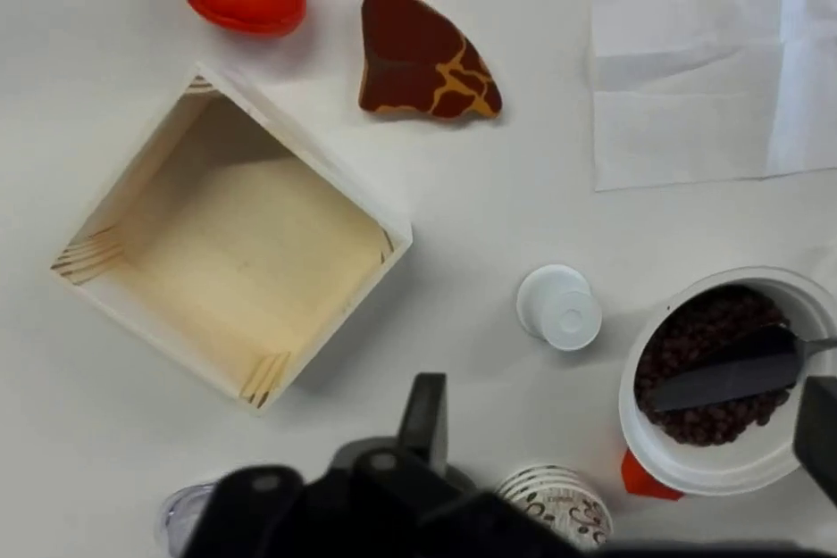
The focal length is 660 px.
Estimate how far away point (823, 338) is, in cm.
42.3
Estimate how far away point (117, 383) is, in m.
0.415
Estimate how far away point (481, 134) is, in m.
0.395
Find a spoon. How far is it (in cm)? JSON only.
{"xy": [733, 383], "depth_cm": 44.5}
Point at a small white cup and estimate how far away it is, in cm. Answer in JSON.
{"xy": [558, 309], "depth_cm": 38.8}
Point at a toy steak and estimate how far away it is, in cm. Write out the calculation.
Pixel: (430, 62)
Edges: (364, 59), (482, 62)
Apparent span = sqrt((482 - 364)^2 + (62 - 59)^2) = 118 px
Physical span ≈ 6.6 cm
Distance = focal length * physical span / apparent span = 660 * 6.6 / 118 = 36.9 cm
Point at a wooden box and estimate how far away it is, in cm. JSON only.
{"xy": [232, 241], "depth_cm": 39.3}
